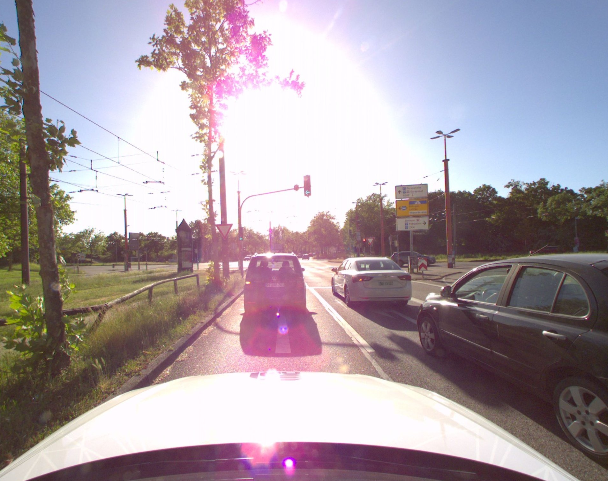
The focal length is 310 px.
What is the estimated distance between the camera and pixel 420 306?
5.15 meters

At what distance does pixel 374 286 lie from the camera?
8749mm

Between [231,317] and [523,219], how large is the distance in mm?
75201

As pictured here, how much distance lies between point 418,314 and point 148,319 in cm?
490

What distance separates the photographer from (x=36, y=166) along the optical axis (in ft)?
10.9

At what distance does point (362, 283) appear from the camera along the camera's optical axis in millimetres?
8786

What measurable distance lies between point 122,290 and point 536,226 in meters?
70.0

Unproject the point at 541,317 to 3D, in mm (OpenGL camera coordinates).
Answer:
(2133, -694, -3050)

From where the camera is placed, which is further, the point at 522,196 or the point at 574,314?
the point at 522,196

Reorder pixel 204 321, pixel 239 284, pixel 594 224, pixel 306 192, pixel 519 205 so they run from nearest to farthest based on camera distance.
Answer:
pixel 204 321, pixel 239 284, pixel 306 192, pixel 594 224, pixel 519 205

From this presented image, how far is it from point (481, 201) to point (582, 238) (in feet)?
57.8

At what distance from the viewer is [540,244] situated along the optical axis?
6309 cm

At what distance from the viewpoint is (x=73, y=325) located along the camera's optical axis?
3484 mm

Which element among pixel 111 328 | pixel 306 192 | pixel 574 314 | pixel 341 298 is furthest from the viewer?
pixel 306 192

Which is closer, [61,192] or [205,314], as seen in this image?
[205,314]

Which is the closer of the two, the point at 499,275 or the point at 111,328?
the point at 499,275

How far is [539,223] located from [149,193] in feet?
236

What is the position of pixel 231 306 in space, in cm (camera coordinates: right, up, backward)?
(-228, -198, -922)

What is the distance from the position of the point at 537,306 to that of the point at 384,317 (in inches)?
215

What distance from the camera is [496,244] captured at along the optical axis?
65471 mm

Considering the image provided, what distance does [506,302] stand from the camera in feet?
11.4

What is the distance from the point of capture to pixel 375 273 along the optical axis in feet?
28.6

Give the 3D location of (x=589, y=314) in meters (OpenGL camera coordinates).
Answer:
(2.22, -0.58, -2.69)
